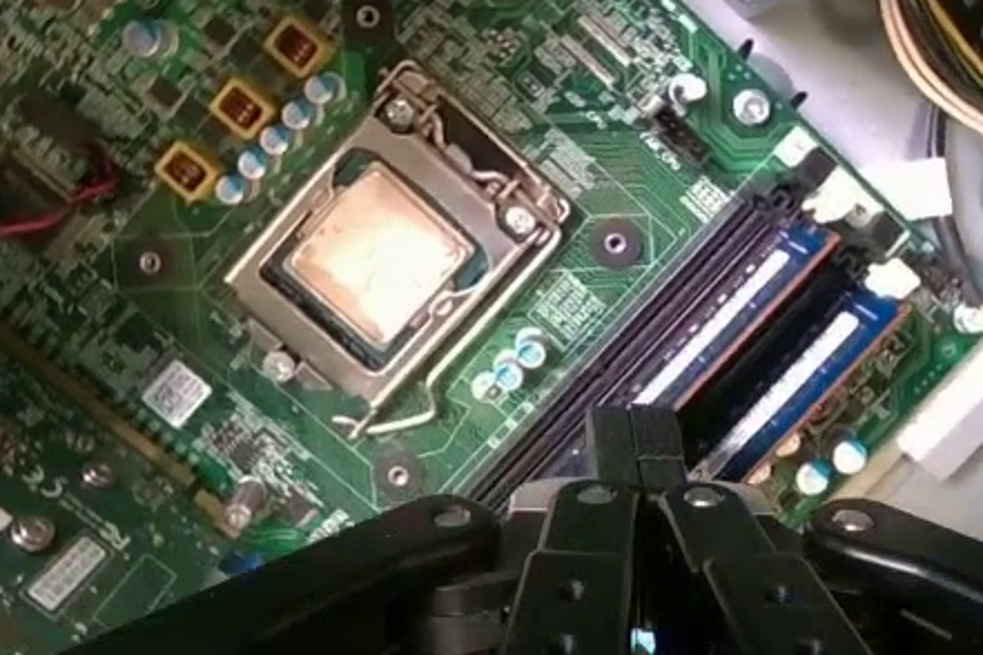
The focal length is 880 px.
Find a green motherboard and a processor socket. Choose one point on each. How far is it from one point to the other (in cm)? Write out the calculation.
Green motherboard: pixel (288, 3), depth ≈ 19.4 cm
Processor socket: pixel (388, 264), depth ≈ 19.6 cm
Gap across the image ≈ 6.2 cm
Depth gap = 19.6 - 19.4 = 0.2 cm
Straight-line distance = √(gap across the image² + depth gap²) = √(6.2² + 0.2²) = 6.2 cm
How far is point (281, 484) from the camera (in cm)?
20.7
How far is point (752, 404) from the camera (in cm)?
18.5
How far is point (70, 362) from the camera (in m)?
0.20
